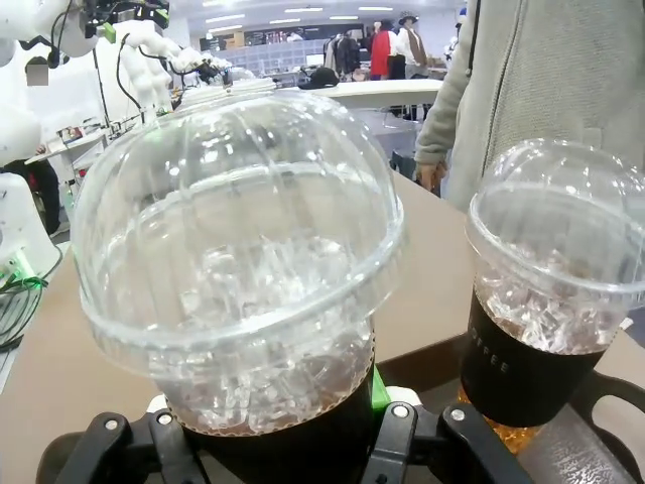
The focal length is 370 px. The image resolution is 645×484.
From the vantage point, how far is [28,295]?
2.080 ft

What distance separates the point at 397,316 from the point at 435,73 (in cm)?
546.9

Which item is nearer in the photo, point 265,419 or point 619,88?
point 265,419

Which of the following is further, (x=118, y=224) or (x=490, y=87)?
(x=490, y=87)

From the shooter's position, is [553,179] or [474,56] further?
[474,56]

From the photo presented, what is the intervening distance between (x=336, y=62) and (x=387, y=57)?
161.0 centimetres

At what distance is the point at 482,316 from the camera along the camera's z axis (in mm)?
149

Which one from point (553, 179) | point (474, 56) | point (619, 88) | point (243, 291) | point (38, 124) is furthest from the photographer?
point (38, 124)

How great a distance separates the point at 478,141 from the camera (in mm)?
481

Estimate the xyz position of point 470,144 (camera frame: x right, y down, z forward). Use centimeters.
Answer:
(22.0, -15.9, 50.2)

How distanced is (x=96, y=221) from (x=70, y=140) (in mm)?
2502

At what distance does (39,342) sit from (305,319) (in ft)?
1.312

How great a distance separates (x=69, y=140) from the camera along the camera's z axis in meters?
1.883

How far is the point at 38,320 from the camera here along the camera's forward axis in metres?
0.348

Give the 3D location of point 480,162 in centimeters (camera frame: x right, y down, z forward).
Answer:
(22.5, -12.6, 48.2)

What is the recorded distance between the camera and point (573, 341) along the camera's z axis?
0.116 metres

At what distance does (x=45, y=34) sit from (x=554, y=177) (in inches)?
29.96

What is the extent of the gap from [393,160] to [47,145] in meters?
2.293

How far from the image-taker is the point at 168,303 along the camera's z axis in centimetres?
8.1

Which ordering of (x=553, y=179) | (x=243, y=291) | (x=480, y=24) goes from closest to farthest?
1. (x=243, y=291)
2. (x=553, y=179)
3. (x=480, y=24)

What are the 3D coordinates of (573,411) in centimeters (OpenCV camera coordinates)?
(17.9, 11.5, 19.9)

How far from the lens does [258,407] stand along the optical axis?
8.7 cm

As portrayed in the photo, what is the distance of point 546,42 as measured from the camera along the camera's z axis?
335 millimetres
